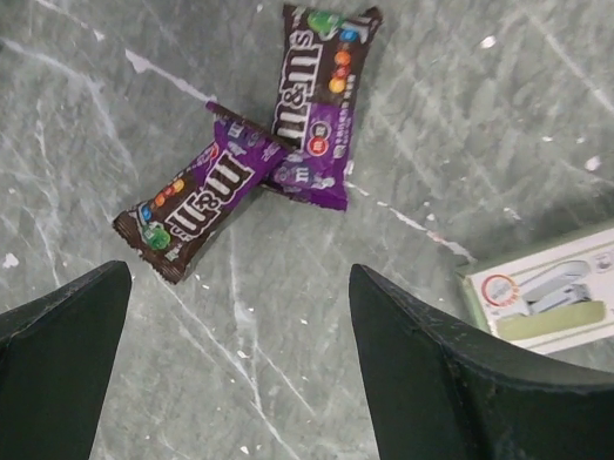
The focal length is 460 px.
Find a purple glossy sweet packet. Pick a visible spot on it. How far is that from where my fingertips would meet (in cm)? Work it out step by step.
Where the fingertips would meet: at (259, 277), depth ≈ 14.9 cm
Purple glossy sweet packet: at (325, 48), depth ≈ 27.0 cm
Ahead = object depth - fingertip depth = 27.0 - 14.9 = 12.1 cm
Right of the fingertips ≈ 4.0 cm
Down from the fingertips ≈ -11.9 cm
Total distance = sqrt(ahead^2 + right^2 + down^2) = sqrt(12.1^2 + 4.0^2 + (-11.9)^2) = 17.4 cm
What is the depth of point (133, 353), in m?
0.330
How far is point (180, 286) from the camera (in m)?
0.322
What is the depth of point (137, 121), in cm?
32.4
